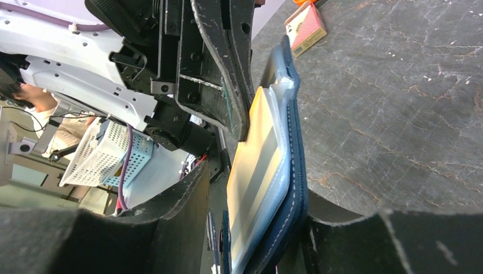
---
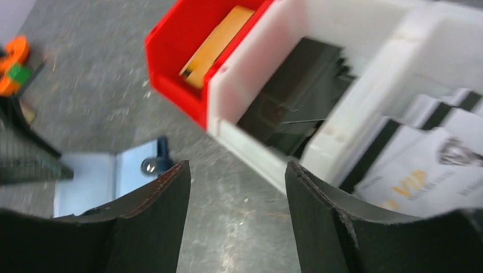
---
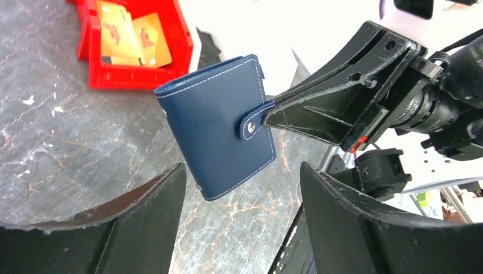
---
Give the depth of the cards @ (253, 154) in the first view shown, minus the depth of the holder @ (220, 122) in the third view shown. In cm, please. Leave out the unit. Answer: -6.0
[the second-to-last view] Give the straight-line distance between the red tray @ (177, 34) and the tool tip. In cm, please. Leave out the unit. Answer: 22.7
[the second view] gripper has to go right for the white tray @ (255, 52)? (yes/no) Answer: Yes
